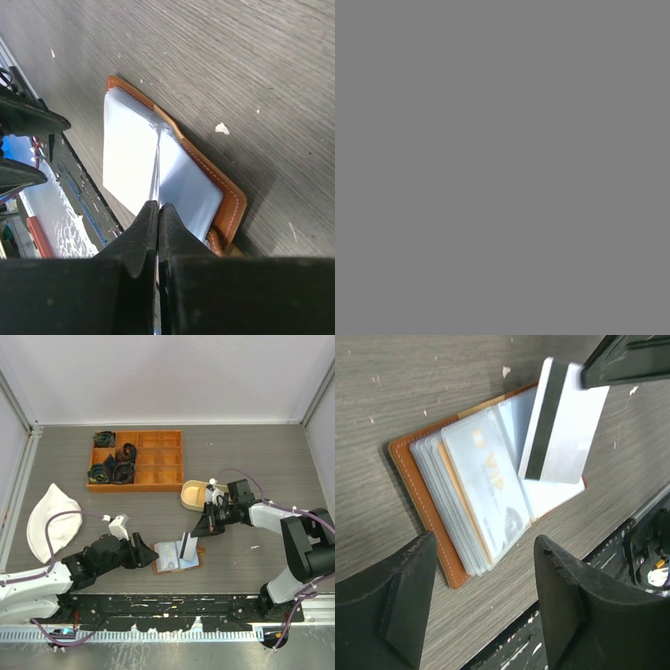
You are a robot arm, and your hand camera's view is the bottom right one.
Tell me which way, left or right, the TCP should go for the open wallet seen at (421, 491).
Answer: Left
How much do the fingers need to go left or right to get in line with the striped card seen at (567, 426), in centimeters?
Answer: Right 6.0 centimeters
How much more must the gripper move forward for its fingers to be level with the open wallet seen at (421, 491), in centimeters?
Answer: Approx. 3.6 centimeters
